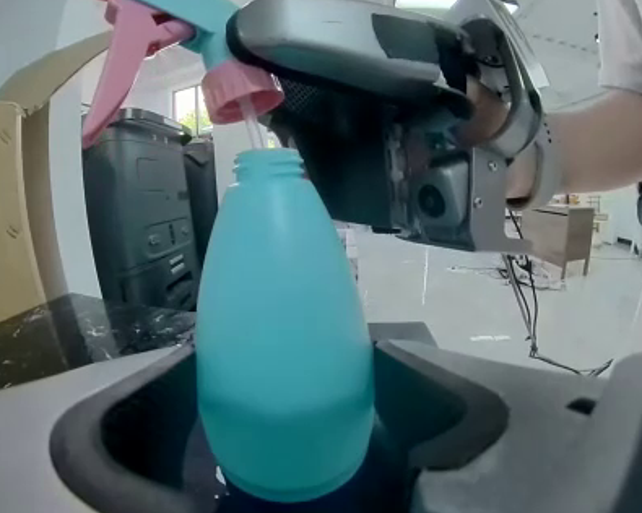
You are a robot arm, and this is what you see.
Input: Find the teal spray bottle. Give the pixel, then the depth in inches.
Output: (278, 289), 3.4 inches
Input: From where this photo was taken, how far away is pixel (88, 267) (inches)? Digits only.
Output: 18.2
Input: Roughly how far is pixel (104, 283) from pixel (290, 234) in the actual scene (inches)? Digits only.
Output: 36.4
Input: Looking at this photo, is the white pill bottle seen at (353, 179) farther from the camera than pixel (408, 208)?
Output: No white pill bottle in this image.
